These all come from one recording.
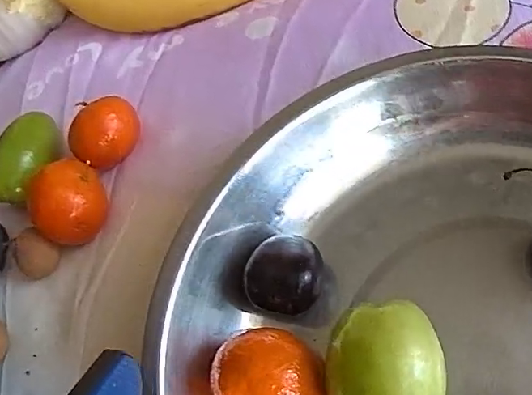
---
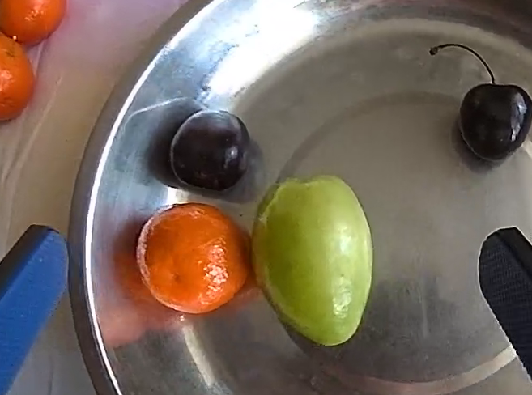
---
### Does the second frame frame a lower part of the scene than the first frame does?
yes

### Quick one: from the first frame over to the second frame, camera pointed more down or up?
down

